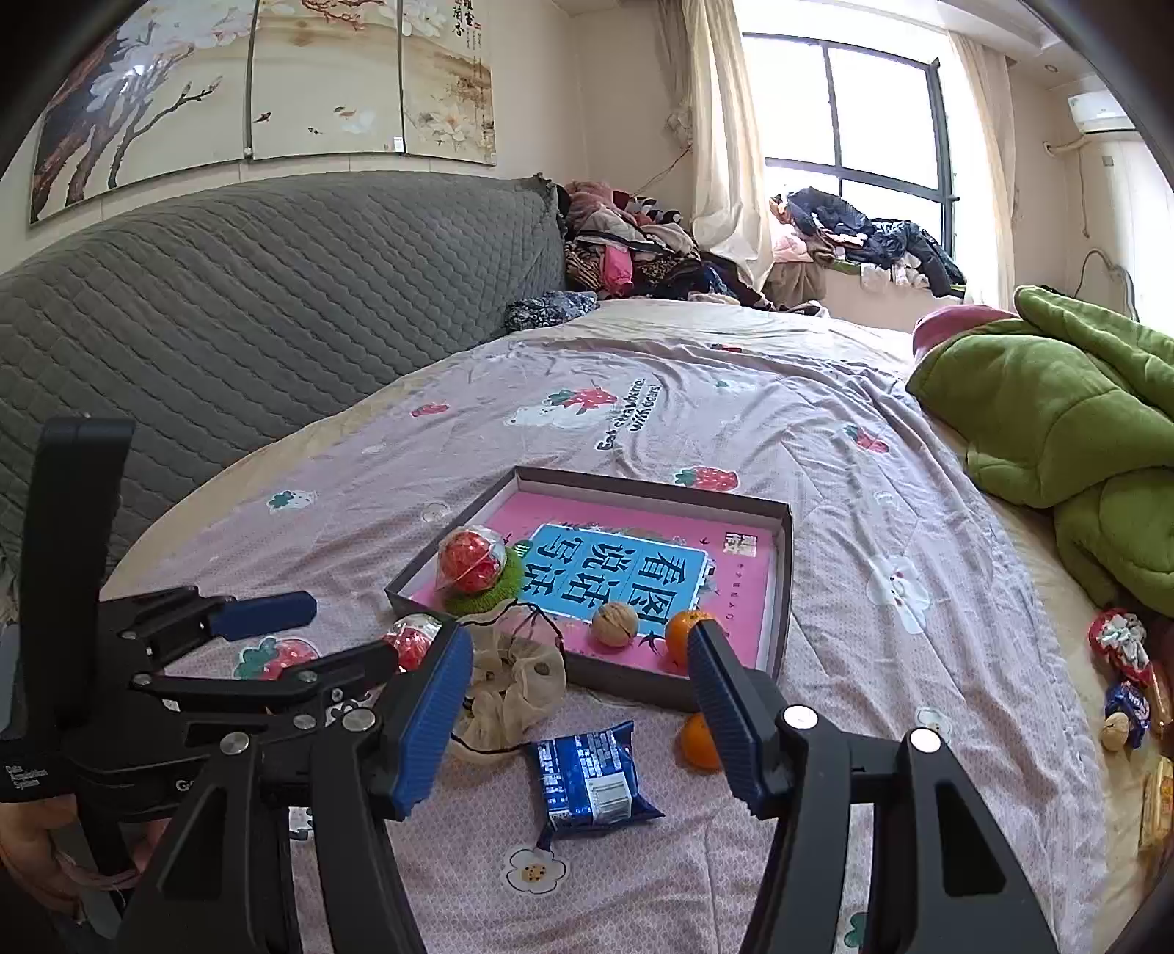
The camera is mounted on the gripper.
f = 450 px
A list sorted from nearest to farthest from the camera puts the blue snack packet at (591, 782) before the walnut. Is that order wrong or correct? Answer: Correct.
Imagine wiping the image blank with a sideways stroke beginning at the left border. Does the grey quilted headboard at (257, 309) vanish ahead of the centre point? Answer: Yes.
